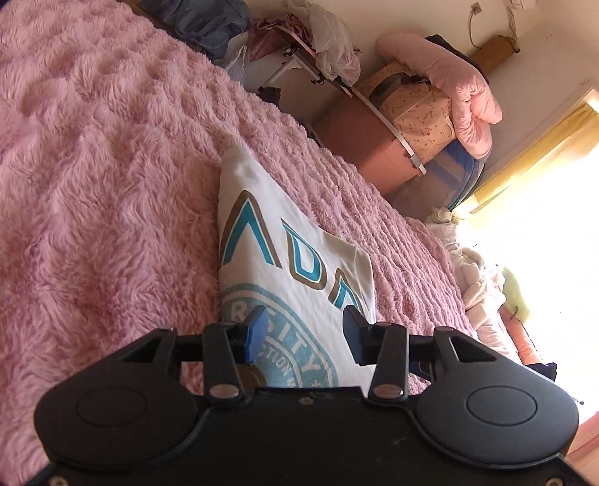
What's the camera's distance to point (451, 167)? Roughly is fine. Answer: 144 centimetres.
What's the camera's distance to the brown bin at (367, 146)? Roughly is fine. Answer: 133 centimetres.
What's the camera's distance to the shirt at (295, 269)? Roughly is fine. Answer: 27 centimetres.
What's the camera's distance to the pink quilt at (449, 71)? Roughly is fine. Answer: 102 centimetres.
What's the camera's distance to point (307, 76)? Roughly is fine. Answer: 139 centimetres.
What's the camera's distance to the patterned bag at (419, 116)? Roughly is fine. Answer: 119 centimetres.
